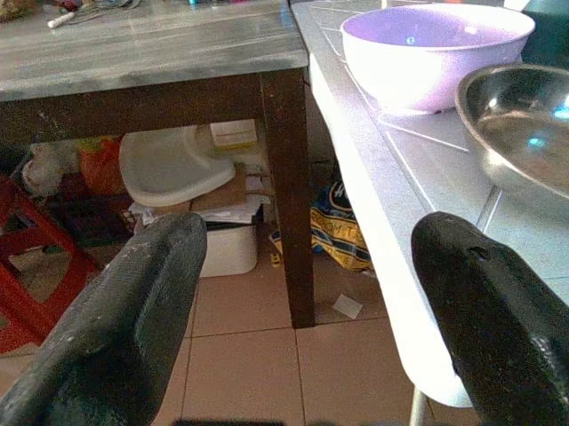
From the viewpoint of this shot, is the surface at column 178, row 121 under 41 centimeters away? no
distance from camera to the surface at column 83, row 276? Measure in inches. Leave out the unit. 41.4
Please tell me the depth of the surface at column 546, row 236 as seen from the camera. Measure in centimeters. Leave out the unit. 17.9
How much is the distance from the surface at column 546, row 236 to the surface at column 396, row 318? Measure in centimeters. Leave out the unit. 8.7
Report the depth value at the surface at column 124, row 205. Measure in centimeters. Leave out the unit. 115.7
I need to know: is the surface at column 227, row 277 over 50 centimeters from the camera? yes
